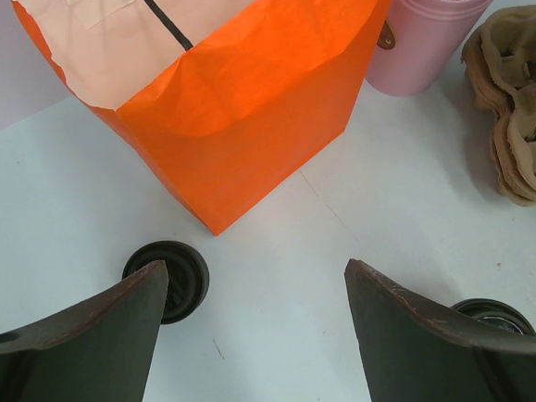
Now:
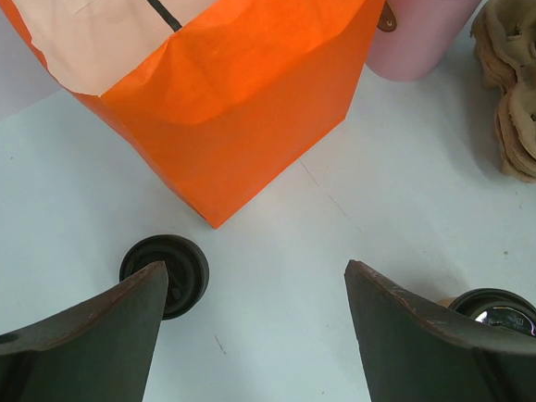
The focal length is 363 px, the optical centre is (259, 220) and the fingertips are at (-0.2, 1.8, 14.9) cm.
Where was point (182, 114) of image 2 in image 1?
[190, 127]
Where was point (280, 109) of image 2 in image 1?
[282, 123]
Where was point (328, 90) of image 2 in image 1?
[328, 104]
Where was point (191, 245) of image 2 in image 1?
[192, 252]
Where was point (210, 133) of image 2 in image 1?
[216, 145]
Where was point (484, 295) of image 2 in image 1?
[476, 304]
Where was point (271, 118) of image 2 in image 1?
[274, 130]
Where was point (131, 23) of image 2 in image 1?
[142, 38]
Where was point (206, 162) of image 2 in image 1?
[211, 172]
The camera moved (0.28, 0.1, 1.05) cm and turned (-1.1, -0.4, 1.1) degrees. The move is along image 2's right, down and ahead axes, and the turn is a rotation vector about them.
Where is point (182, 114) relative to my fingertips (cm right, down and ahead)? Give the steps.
Match in image 1: (190, 127)
Lens distortion: small
Without the rotation = (190, 127) rotated by (1.1, 0.4, -1.1) degrees = (190, 121)
Disparity in x = 190 - 182 = 8 px, too small to triangulate
Depth by eye ≈ 20.3 cm
Right of the camera = (x - centre x) * depth / focal length = (182 - 259) * 20.3 / 363 = -4.3 cm
Down from the camera = (y - centre y) * depth / focal length = (114 - 220) * 20.3 / 363 = -5.9 cm
Offset = (right, down, depth) - fingertips = (-4.3, -5.9, 20.3) - (-0.2, 1.8, 14.9) = (-4.1, -7.7, 5.4) cm
If I closed now, would that point be between the fingertips? no
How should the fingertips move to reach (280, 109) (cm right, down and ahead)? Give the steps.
Match in image 1: (282, 123)
Lens distortion: small
Without the rotation = (282, 123) rotated by (1.1, 0.4, -1.1) degrees = (283, 115)
Disparity in y = 115 - 109 = 6 px, too small to triangulate
Depth by eye ≈ 27.2 cm
Right of the camera = (x - centre x) * depth / focal length = (280 - 259) * 27.2 / 363 = 1.6 cm
Down from the camera = (y - centre y) * depth / focal length = (109 - 220) * 27.2 / 363 = -8.3 cm
Offset = (right, down, depth) - fingertips = (1.6, -8.3, 27.2) - (-0.2, 1.8, 14.9) = (1.8, -10.1, 12.3) cm
If I closed now, would that point be between the fingertips? no
